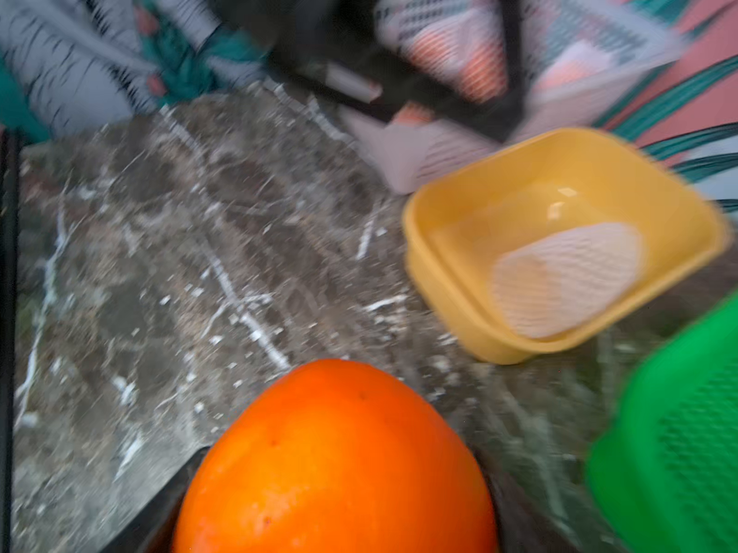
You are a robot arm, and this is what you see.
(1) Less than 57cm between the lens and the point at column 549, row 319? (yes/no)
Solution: Yes
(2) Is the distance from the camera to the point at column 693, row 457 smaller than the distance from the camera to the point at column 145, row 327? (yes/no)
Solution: Yes
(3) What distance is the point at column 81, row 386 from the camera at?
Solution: Roughly 23.5cm from the viewpoint.
